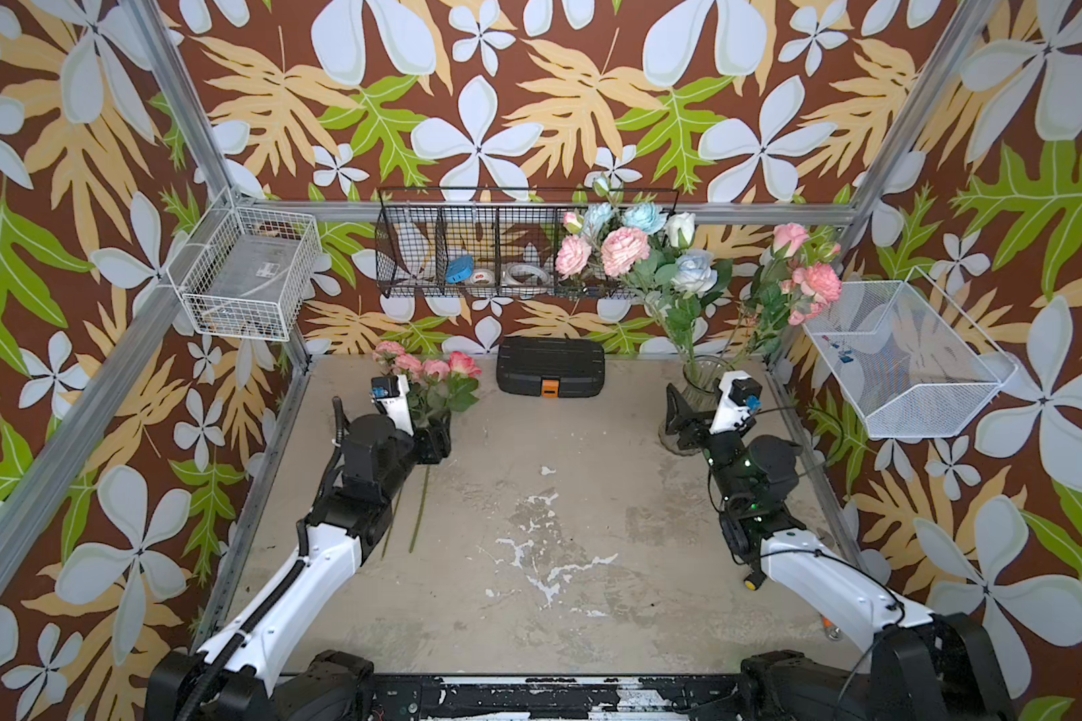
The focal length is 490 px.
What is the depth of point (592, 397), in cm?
115.0
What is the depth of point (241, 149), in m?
0.880
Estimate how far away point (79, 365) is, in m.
0.616
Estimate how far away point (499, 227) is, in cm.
95.7
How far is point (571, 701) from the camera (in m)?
0.765
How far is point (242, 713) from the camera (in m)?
0.390
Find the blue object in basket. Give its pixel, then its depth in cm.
(459, 270), 97.1 cm
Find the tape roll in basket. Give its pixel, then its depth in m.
(527, 272), 1.002 m
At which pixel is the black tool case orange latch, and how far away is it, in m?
(530, 367), 1.146 m
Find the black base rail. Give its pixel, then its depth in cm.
(389, 706), 75.2 cm
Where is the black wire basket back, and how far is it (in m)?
(441, 243), 0.986 m
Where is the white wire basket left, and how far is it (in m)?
(248, 272), 0.871 m
